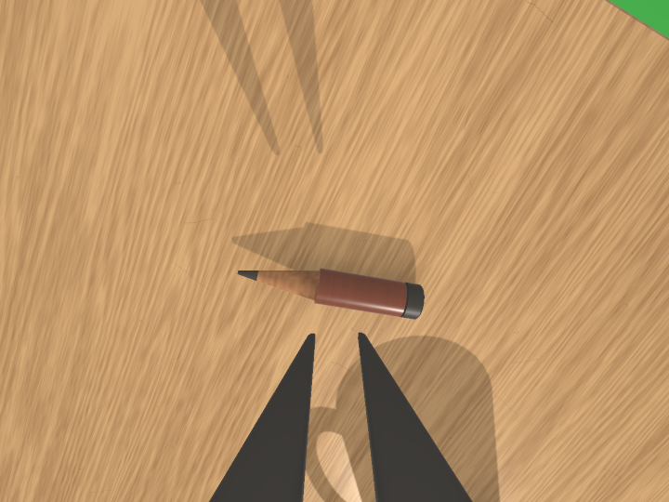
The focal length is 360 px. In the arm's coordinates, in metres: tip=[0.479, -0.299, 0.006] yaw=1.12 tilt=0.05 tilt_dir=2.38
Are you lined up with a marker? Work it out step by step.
Marker: at (347, 290)
Spot straight below the gripper: (335, 304)
Offset right in the picture: about 0.006 m
Offset up in the picture: about 0.008 m
Picture right, in the arm's axes = (cos(yaw), sin(yaw)) = (cos(1.12), sin(1.12)) = (0.436, 0.900)
Picture up, in the arm's axes = (-sin(yaw), cos(yaw)) = (-0.900, 0.436)
Move = offset right * picture right + offset up * picture up = 0.006 * (0.436, 0.900) + 0.008 * (-0.900, 0.436) = (-0.005, 0.009) m
Target = tip + move = (0.479, -0.299) + (-0.005, 0.009) = (0.474, -0.290) m
Distance to move = sqrt((-0.005)^2 + 0.009^2) = 0.010 m
Lined up (within 0.02 m)? 0.010 < 0.02, so yes
